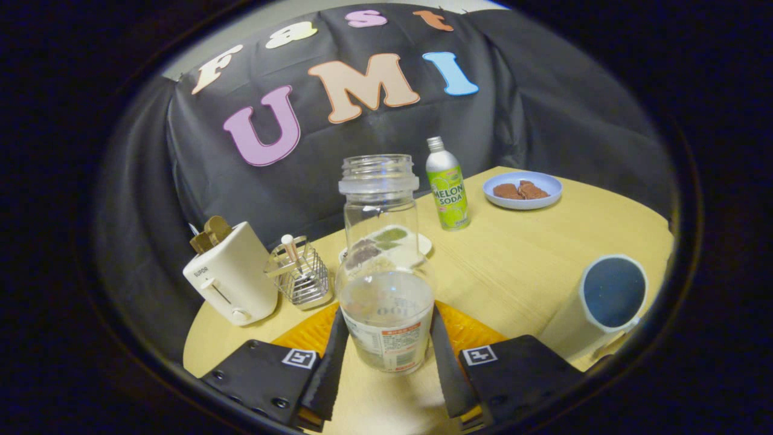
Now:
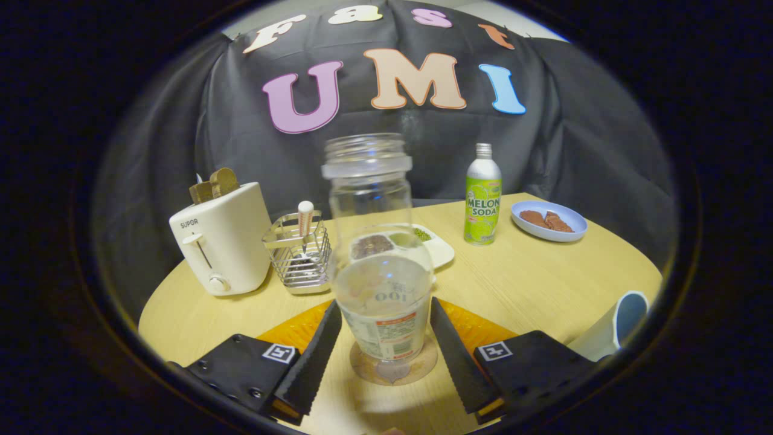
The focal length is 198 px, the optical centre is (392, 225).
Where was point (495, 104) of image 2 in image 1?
[447, 89]
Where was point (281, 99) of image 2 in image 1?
[245, 135]
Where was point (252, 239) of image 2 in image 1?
[255, 273]
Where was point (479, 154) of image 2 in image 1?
[432, 149]
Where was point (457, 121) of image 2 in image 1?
[415, 114]
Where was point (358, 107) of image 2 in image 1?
[318, 126]
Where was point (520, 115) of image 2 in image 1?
[475, 94]
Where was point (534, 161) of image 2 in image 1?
[500, 133]
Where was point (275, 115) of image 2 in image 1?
[243, 151]
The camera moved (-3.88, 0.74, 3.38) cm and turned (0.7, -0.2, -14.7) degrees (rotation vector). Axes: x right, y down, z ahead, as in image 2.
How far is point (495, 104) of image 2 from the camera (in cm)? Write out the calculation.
In image 1: (447, 89)
Lens distortion: too large to triangulate
Depth ≈ 54.9 cm
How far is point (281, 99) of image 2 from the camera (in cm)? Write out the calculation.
In image 1: (245, 135)
Lens distortion: too large to triangulate
Depth ≈ 44.2 cm
